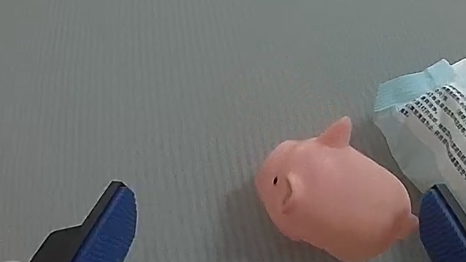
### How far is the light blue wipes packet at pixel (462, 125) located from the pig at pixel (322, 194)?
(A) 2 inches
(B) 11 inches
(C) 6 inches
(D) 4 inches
(A) 2 inches

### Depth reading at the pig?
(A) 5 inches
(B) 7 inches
(A) 5 inches

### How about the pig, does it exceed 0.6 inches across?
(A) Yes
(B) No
(A) Yes

